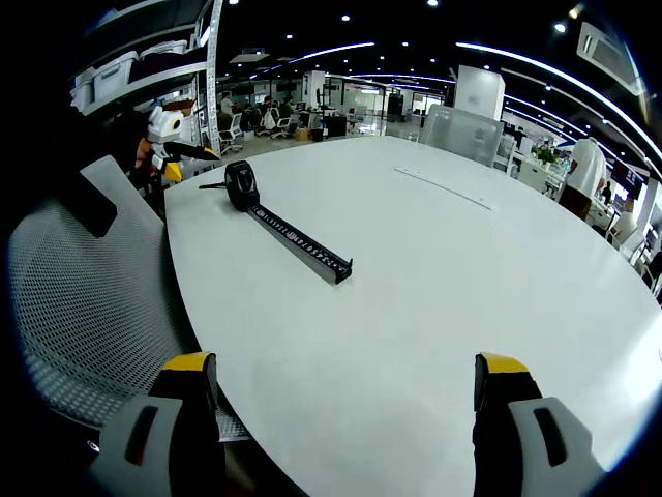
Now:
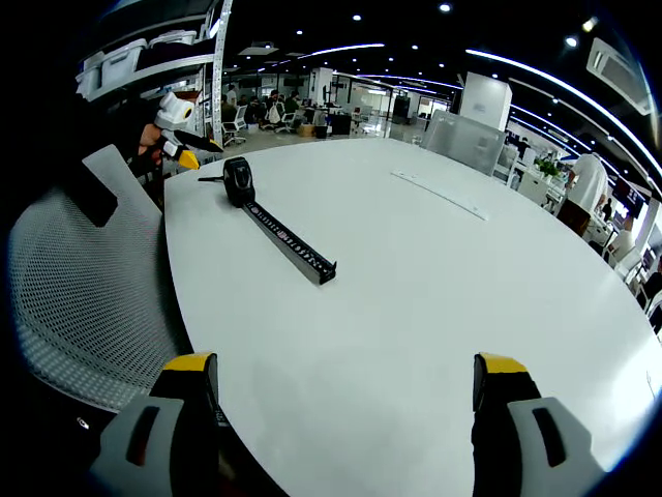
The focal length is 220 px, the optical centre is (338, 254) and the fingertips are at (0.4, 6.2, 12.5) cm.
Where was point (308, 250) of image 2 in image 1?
[321, 249]
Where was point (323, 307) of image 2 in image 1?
[337, 305]
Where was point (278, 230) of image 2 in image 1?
[287, 231]
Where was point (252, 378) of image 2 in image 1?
[265, 378]
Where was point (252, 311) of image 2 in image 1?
[265, 313]
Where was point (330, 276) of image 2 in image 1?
[346, 275]
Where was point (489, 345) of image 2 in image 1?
[499, 339]
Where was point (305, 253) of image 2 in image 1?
[318, 252]
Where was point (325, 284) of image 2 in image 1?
[341, 282]
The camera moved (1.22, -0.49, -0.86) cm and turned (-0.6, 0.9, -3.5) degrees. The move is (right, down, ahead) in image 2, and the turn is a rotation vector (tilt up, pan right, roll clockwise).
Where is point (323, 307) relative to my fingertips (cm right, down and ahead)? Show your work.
Match in image 1: (337, 305)
Lens distortion: too large to triangulate
Depth by eye ≈ 23.4 cm
Right of the camera = (x − centre x) × depth ÷ focal length = (323 − 338) × 23.4 ÷ 220 = -1.6 cm
Down from the camera = (y − centre y) × depth ÷ focal length = (307 − 254) × 23.4 ÷ 220 = 5.6 cm
Offset = (right, down, depth) − fingertips = (-1.6, 5.6, 23.4) − (0.4, 6.2, 12.5) = (-2.0, -0.6, 10.9) cm
Is that point where the fingertips would close? no
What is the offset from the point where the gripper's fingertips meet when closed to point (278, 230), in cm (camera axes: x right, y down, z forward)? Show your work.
Match in image 1: (287, 231)
Lens distortion: small
Corrected for the turn = (287, 231) rotated by (0.6, -0.9, 3.5) degrees = (285, 225)
Parallax in x = 285 − 278 = 7 px, too small to triangulate
Depth by eye ≈ 31.7 cm
Right of the camera ≈ -8.9 cm
Down from the camera ≈ -3.6 cm
Offset = (right, down, depth) − fingertips = (-8.9, -3.6, 31.7) − (0.4, 6.2, 12.5) = (-9.3, -9.8, 19.2) cm
Is that point where the fingertips would close? no
